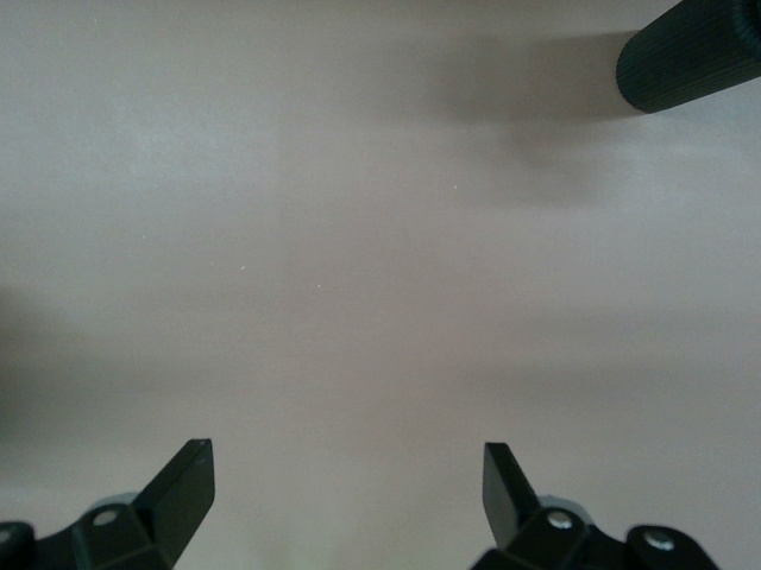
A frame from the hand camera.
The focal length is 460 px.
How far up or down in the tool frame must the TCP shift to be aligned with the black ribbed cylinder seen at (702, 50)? up 9.2 inches
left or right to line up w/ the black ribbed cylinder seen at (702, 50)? right
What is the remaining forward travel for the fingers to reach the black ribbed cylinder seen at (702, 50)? 9.8 inches
